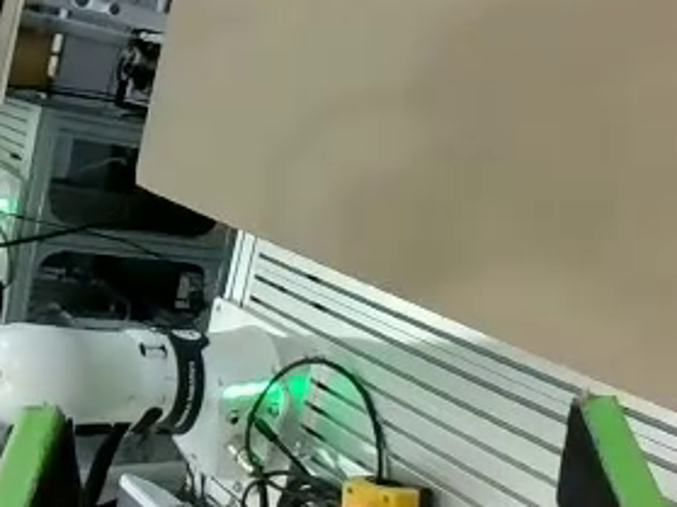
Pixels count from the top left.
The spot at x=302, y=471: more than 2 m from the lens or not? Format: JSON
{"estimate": false}

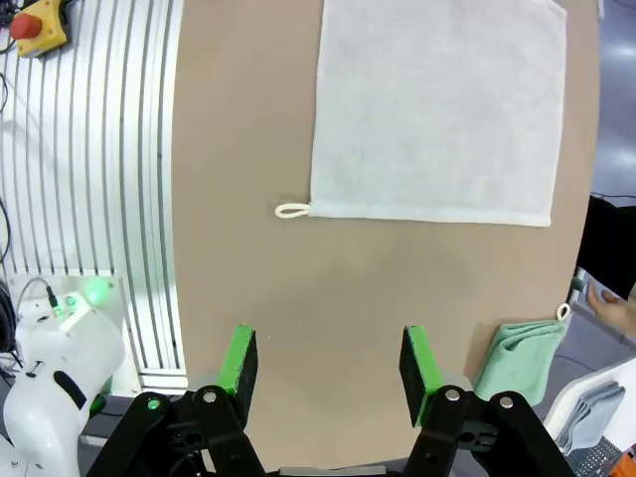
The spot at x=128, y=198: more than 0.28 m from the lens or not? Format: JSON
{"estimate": true}

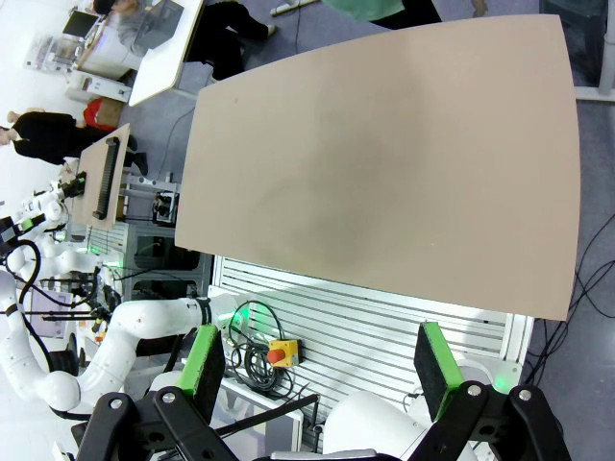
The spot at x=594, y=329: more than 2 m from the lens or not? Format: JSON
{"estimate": false}

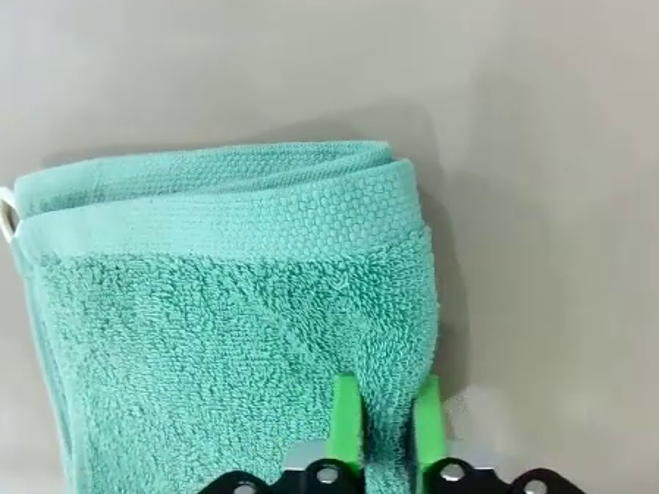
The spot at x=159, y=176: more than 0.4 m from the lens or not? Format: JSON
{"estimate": false}

